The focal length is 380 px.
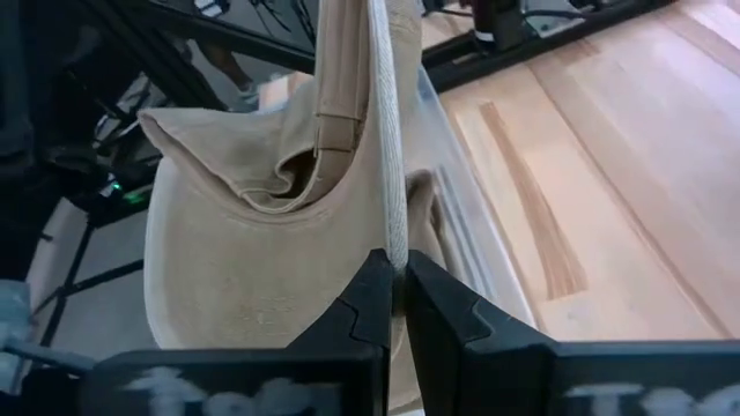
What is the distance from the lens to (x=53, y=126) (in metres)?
0.494

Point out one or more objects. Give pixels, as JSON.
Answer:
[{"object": "hat", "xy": [231, 243]}]

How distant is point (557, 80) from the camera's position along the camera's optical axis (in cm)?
41.0

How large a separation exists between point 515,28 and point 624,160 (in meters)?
0.190

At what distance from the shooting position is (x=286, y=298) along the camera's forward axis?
186 mm

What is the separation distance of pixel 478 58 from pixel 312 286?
380mm

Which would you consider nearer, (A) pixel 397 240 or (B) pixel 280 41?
(A) pixel 397 240

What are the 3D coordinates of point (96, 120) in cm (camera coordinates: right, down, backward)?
(-185.2, -58.9, -255.1)

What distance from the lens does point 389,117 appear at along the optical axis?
111 mm

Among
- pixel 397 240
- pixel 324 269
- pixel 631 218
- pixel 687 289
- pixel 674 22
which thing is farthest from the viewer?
pixel 674 22

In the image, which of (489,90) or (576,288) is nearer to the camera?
(576,288)

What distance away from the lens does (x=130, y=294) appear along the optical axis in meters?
1.732

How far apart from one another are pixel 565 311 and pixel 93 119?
310.0 cm

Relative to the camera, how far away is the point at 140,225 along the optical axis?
1.991 meters

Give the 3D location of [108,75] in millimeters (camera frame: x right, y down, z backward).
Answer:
(-1792, -907, -2578)

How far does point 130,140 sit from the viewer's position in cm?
244.9

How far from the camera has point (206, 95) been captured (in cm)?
43.4

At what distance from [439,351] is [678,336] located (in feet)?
0.891
